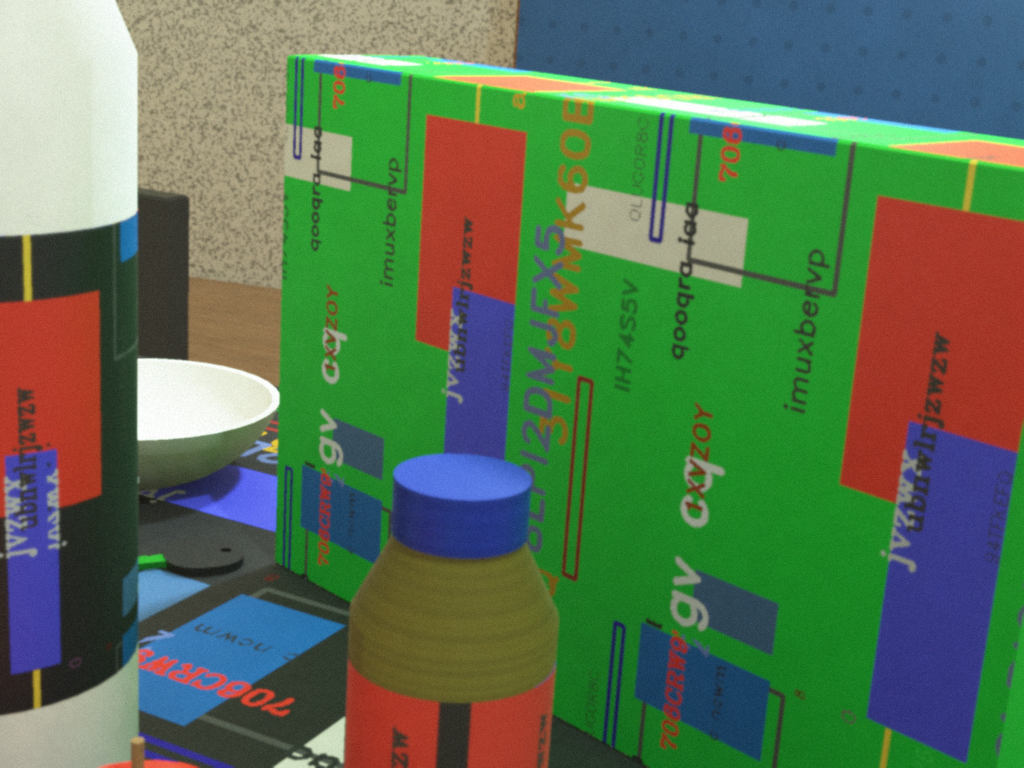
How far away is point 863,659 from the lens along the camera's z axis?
356mm

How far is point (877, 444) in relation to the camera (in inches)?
13.56

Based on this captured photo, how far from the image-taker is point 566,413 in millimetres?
416

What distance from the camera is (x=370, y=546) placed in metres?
0.49

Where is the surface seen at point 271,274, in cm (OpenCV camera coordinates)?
(-64.9, -29.5, 404.0)

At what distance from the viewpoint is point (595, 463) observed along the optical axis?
16.17 inches

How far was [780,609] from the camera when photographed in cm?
37.2

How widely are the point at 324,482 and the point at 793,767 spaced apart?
0.20 metres

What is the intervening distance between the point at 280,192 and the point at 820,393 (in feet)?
12.20

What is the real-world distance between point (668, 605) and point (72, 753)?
0.508ft

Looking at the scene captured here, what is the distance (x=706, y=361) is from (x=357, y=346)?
5.62 inches

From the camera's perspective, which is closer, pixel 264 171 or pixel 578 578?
pixel 578 578

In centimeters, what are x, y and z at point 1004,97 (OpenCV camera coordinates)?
(43.3, -25.2, 131.8)

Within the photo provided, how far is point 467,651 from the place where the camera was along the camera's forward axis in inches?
12.26

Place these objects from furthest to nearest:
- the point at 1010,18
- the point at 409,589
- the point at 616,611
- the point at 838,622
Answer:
the point at 1010,18 → the point at 616,611 → the point at 838,622 → the point at 409,589

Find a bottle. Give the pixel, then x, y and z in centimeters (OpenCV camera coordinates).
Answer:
(452, 626), at (-1.2, 5.1, 31.2)

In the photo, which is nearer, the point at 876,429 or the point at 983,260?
the point at 983,260

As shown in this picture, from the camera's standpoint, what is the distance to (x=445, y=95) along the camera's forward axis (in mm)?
433
